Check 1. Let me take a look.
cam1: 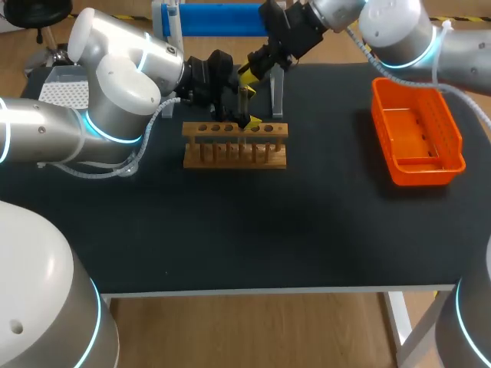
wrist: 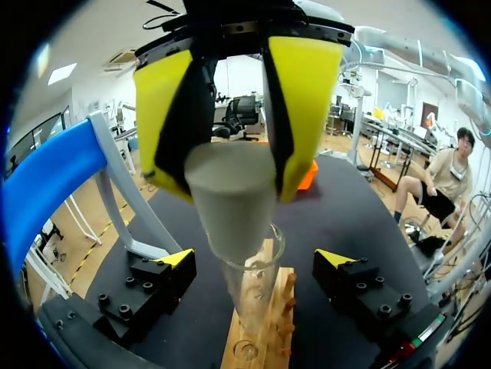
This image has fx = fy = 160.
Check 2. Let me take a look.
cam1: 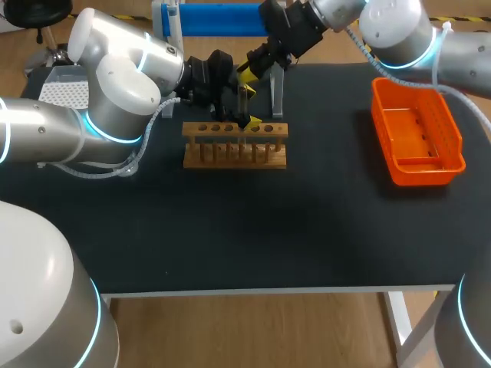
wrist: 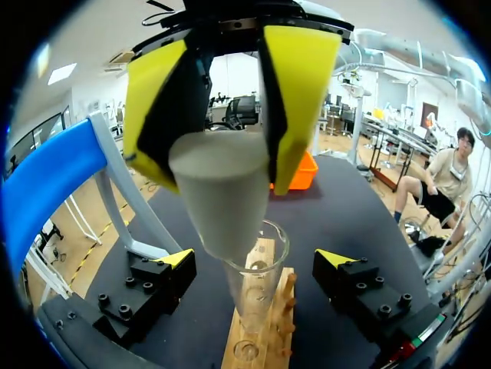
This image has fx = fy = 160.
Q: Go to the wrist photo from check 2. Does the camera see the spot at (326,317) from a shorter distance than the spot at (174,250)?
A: yes
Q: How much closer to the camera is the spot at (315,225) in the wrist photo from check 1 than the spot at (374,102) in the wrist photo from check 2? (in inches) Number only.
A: 127.0
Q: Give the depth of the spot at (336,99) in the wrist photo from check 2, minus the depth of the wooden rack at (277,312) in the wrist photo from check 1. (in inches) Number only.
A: 150.4
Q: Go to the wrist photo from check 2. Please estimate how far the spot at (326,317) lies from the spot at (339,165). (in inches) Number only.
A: 21.2
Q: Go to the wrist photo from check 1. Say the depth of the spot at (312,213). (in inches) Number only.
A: 14.1
